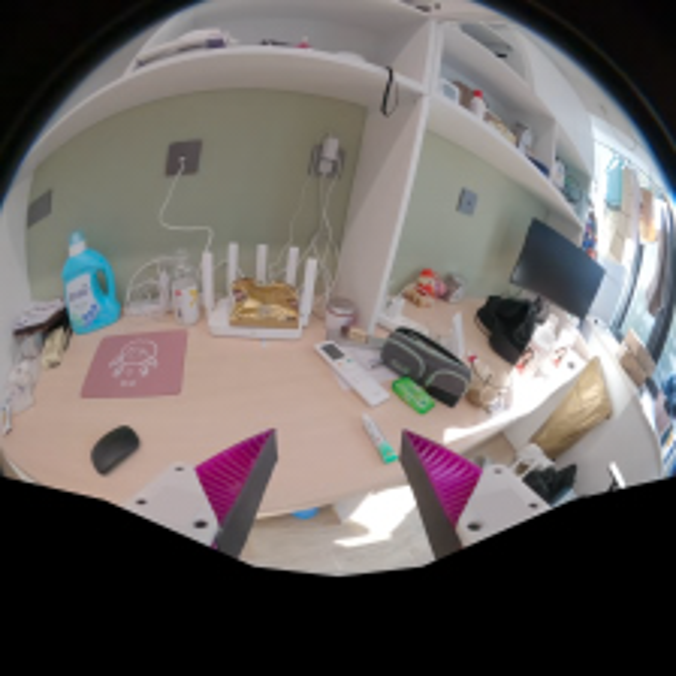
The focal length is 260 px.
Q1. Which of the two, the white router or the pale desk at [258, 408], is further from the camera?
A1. The white router.

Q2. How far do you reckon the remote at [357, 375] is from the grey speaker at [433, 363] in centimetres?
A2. Roughly 15.2 cm.

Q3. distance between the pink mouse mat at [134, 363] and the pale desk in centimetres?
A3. Roughly 30.4 cm.

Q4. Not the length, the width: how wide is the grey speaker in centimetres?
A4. Roughly 8.6 cm.

